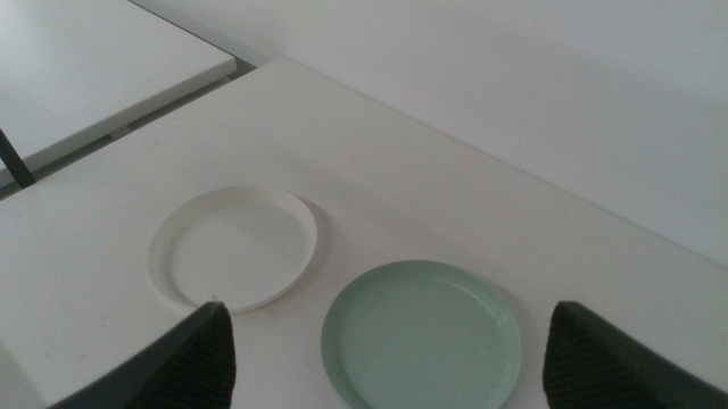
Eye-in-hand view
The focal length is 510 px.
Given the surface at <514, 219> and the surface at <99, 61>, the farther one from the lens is the surface at <99, 61>.
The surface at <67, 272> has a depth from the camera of 57.3 centimetres.
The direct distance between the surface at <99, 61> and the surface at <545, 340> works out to 83.2 centimetres.
